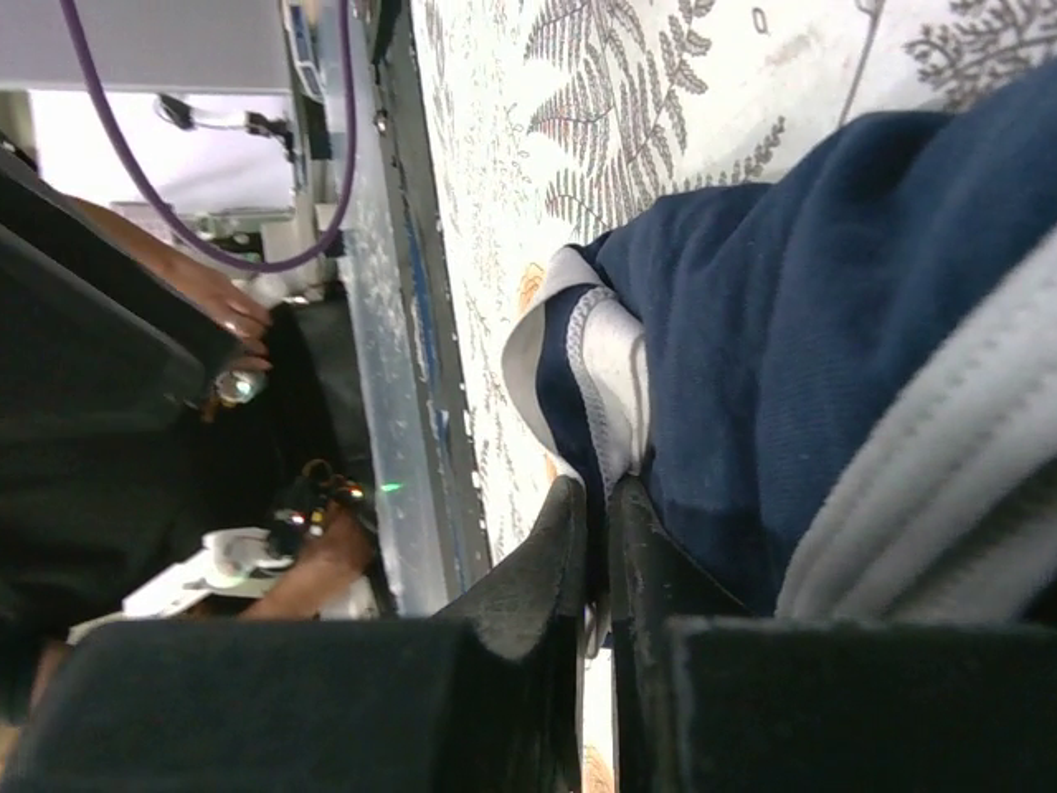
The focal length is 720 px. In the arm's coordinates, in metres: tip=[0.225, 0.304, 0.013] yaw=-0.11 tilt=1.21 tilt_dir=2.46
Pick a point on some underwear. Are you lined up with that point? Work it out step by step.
Underwear: at (824, 298)
Spot straight below the gripper: (650, 482)
Error right in the picture ≈ 0.064 m
Error up in the picture ≈ 0.052 m
Picture right, in the arm's axes = (cos(yaw), sin(yaw)) = (cos(-0.11), sin(-0.11)) = (0.994, -0.110)
Picture up, in the arm's axes = (-sin(yaw), cos(yaw)) = (0.110, 0.994)
Move = error right × picture right + error up × picture up = 0.064 × (0.994, -0.110) + 0.052 × (0.110, 0.994) = (0.069, 0.045) m
Goal = tip + move = (0.225, 0.304) + (0.069, 0.045) = (0.294, 0.349) m
Length of the move = √(0.069² + 0.045²) = 0.082 m
Lined up (within 0.02 m)? 0.082 ≥ 0.02, so no
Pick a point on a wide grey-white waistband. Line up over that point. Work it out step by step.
Wide grey-white waistband: at (1056, 379)
Spot straight below the gripper: (650, 482)
Error right in the picture ≈ 0.090 m
Error up in the picture ≈ 0.051 m
Picture right, in the arm's axes = (cos(yaw), sin(yaw)) = (cos(-0.11), sin(-0.11)) = (0.994, -0.110)
Picture up, in the arm's axes = (-sin(yaw), cos(yaw)) = (0.110, 0.994)
Move = error right × picture right + error up × picture up = 0.090 × (0.994, -0.110) + 0.051 × (0.110, 0.994) = (0.095, 0.041) m
Goal = tip + move = (0.225, 0.304) + (0.095, 0.041) = (0.320, 0.345) m
Length of the move = √(0.095² + 0.041²) = 0.103 m
Already lined up (within 0.02 m)? 0.103 ≥ 0.02, so no
